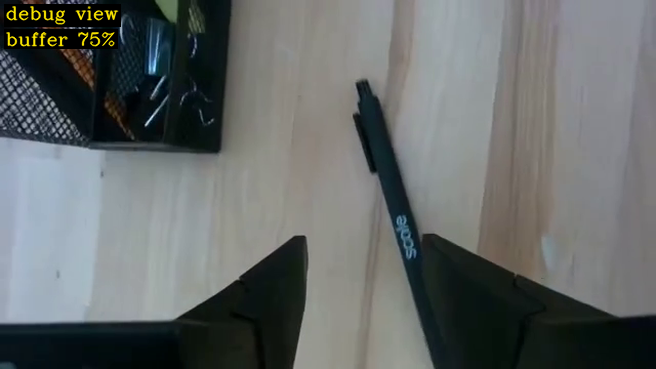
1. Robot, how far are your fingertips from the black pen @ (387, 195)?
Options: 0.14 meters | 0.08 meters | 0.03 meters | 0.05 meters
0.05 meters
